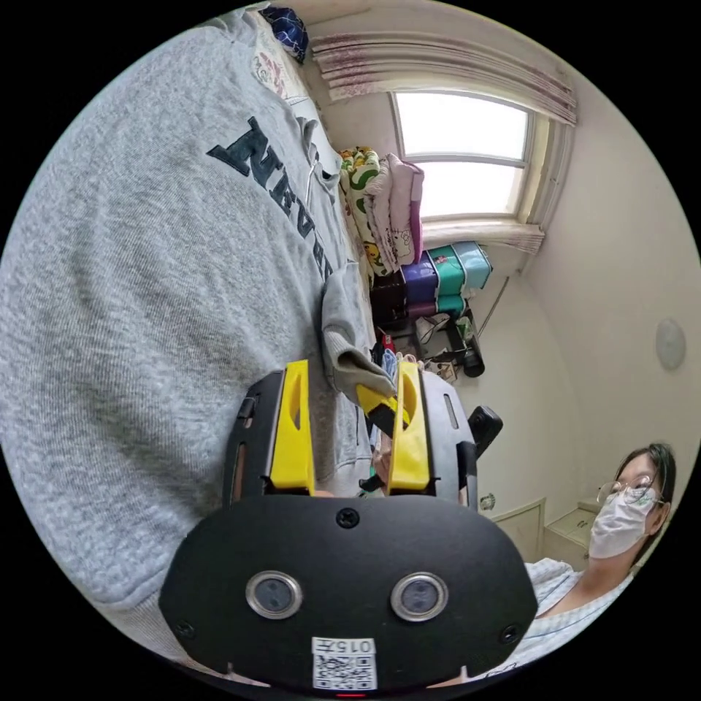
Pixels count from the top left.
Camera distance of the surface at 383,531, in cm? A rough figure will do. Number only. 4
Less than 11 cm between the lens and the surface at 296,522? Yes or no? Yes.
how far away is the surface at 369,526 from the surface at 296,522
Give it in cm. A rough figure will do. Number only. 2
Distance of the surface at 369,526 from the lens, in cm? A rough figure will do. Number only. 4
